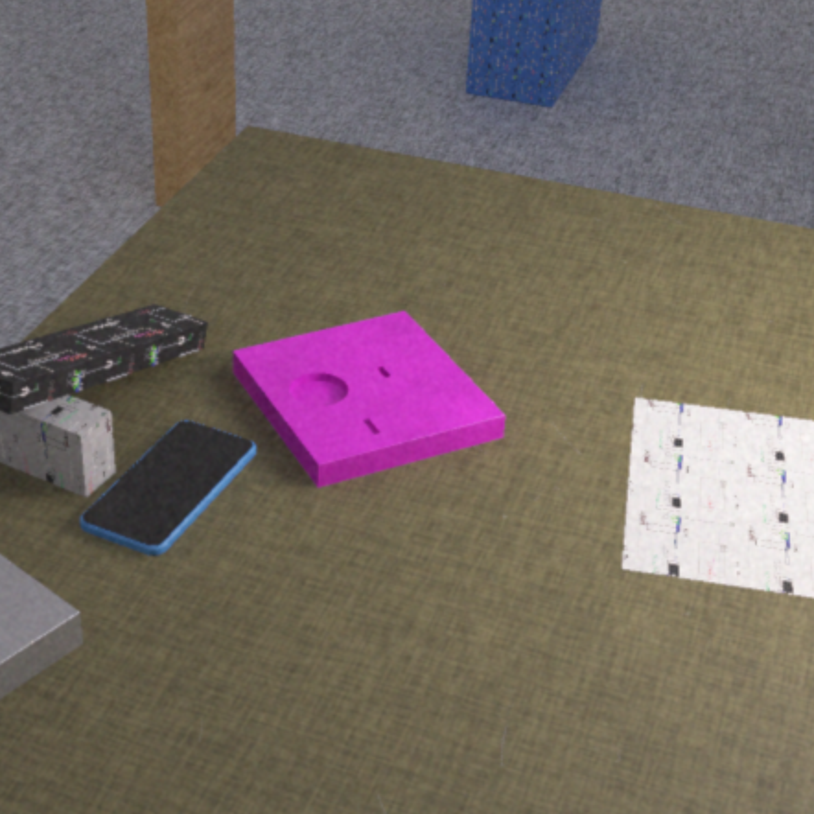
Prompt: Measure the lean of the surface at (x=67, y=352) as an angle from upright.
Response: Approximately 72 degrees.

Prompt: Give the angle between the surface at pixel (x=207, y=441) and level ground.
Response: Approximately 0 degrees.

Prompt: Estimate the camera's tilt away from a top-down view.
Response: Approximately 55 degrees.

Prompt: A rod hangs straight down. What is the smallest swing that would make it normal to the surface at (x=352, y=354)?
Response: Approximately 0 degrees.

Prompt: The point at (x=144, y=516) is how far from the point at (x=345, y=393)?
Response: Approximately 21 cm.

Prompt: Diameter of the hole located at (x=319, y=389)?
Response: Approximately 5 cm.

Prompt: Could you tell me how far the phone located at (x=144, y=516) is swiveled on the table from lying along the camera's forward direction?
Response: Approximately 23 degrees.

